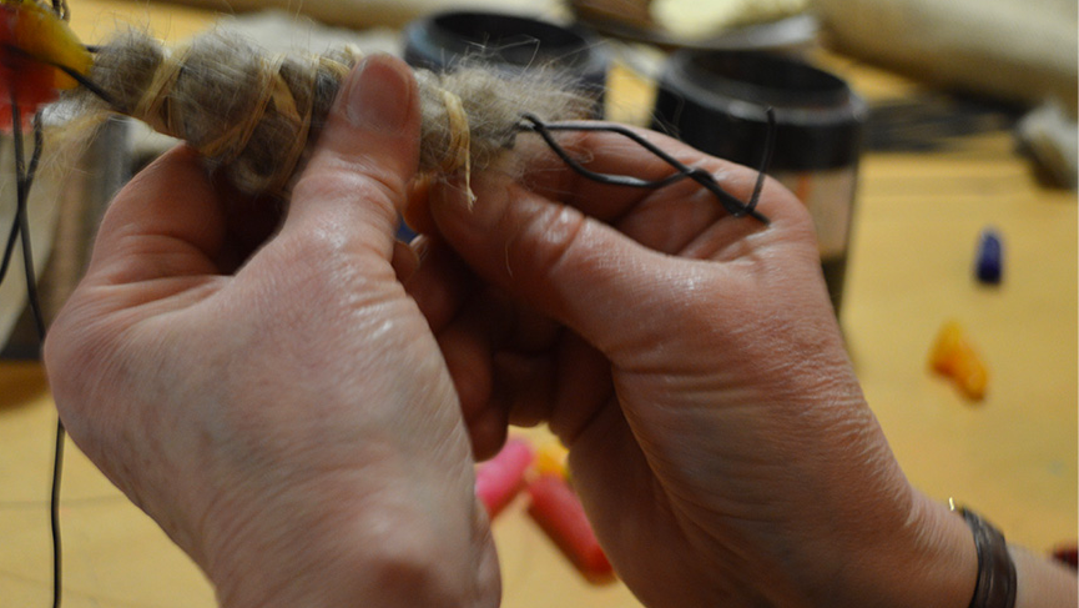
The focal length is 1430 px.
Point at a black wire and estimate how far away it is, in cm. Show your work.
Pixel: (658, 152)
Edges: (520, 125), (762, 185)
Size in the image = √((762 - 520)² + (185 - 125)²) = 249 px
Actual size ≈ 6.7 cm
Depth = focal length · actual size / size in the image = 1430 · 6.7 / 249 = 38.5 cm
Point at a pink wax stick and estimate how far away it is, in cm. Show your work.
Pixel: (568, 526)
Edges: (537, 480), (604, 579)
Size in the image = √((604 - 537)² + (579 - 480)²) = 120 px
Actual size ≈ 3.8 cm
Depth = focal length · actual size / size in the image = 1430 · 3.8 / 120 = 45.3 cm
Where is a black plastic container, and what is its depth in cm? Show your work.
Pixel: (802, 132)
Edges: (680, 50), (852, 202)
Size in the image = √((852 - 680)² + (202 - 50)²) = 230 px
Actual size ≈ 8.0 cm
Depth = focal length · actual size / size in the image = 1430 · 8.0 / 230 = 49.7 cm
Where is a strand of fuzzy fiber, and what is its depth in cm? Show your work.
Pixel: (299, 95)
Edges: (82, 91), (584, 117)
Size in the image = √((584 - 82)² + (117 - 91)²) = 503 px
Actual size ≈ 12.3 cm
Depth = focal length · actual size / size in the image = 1430 · 12.3 / 503 = 35.0 cm
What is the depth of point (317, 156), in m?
0.34
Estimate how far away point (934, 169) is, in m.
0.72
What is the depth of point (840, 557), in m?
0.37
